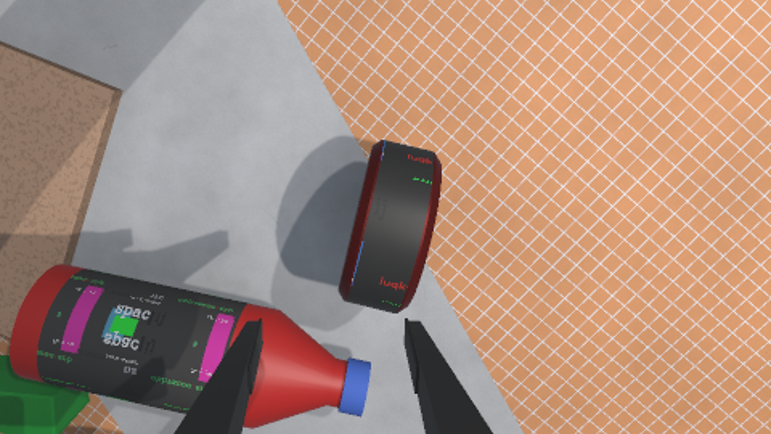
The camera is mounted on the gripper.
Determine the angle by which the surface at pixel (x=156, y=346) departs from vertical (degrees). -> 61 degrees.
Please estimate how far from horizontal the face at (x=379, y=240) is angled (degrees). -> 5 degrees.
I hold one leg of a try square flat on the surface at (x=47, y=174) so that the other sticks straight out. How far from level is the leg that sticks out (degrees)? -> 90 degrees.
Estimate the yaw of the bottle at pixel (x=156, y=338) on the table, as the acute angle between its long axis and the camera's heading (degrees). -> 78 degrees.
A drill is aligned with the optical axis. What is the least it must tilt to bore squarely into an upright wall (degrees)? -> 75 degrees.
